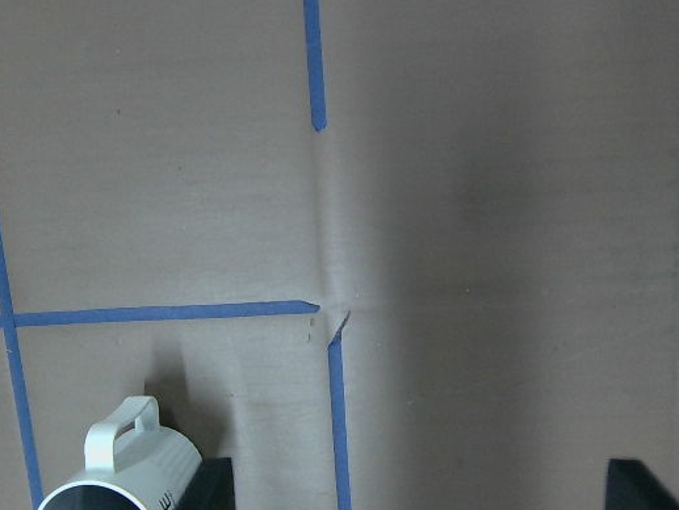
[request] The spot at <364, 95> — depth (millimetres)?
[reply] The spot at <364, 95> sits about 406 mm away.
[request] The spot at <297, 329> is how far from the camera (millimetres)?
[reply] Roughly 434 mm.
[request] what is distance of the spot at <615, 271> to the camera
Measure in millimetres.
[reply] Close to 407 mm.
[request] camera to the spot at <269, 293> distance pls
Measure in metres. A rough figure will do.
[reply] Depth: 0.43 m.
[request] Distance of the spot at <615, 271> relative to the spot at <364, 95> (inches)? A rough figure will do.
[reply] They're about 8 in apart.
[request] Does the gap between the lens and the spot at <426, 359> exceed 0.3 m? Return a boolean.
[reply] true
